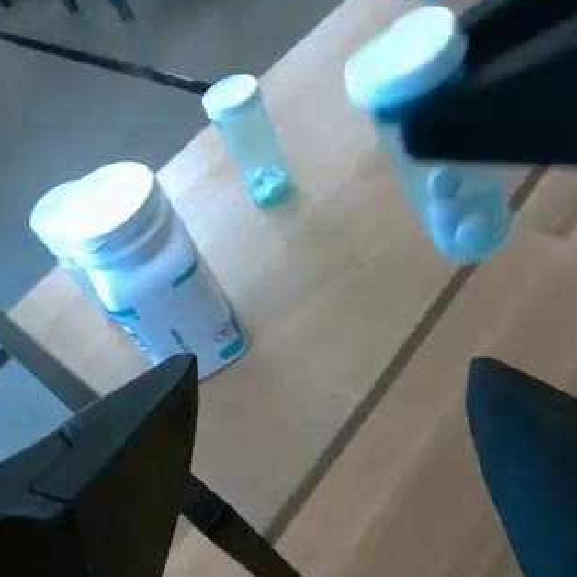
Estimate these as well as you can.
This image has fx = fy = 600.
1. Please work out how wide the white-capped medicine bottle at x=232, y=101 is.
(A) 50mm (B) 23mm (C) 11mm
(B) 23mm
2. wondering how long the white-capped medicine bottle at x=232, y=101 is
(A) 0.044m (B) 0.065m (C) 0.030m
(B) 0.065m
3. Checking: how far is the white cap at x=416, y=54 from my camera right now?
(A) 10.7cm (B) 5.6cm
(A) 10.7cm
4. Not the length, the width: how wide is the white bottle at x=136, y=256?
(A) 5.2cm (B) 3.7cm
(B) 3.7cm
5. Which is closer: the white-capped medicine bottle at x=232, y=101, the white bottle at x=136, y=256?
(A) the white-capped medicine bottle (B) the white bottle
(B) the white bottle
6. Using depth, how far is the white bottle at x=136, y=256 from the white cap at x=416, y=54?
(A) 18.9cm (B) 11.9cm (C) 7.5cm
(B) 11.9cm
